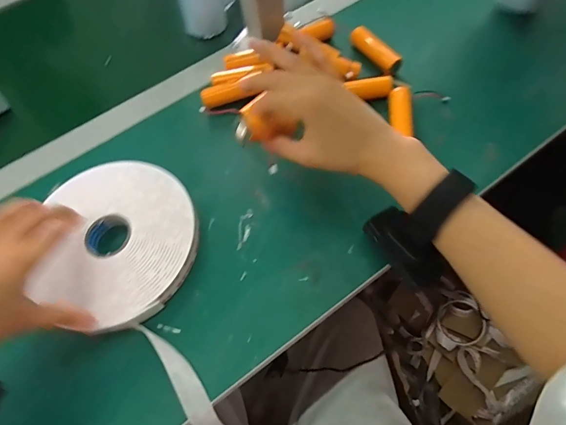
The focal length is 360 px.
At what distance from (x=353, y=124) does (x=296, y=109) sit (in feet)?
0.150

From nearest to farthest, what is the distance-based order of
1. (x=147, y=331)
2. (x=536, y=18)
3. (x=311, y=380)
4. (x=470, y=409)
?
1. (x=147, y=331)
2. (x=536, y=18)
3. (x=311, y=380)
4. (x=470, y=409)

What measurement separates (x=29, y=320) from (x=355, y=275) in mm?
251

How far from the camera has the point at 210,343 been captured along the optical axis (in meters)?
0.307

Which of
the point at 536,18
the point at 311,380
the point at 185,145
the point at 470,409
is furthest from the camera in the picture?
the point at 470,409

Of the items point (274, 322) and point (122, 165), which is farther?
point (122, 165)

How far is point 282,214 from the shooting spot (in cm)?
35.4

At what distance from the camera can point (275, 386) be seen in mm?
638

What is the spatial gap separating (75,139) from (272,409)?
0.515 metres

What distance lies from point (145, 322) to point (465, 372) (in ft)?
2.147

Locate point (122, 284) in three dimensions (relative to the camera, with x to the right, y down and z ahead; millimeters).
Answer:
(-139, 62, 314)

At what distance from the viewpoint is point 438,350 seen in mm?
743

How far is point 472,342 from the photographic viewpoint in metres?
0.717

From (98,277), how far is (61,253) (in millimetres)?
42

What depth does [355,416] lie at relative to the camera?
482mm

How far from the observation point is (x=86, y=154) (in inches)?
15.90

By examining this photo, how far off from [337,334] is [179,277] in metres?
0.361

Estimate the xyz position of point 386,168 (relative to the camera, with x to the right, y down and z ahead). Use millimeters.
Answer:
(77, -33, 271)

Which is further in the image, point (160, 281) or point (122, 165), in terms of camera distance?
point (122, 165)

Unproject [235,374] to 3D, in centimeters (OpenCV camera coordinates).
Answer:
(-3.9, 13.1, 29.5)

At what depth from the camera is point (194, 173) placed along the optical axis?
390 mm

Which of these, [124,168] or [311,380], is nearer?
[124,168]

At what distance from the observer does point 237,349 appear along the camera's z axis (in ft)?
0.993
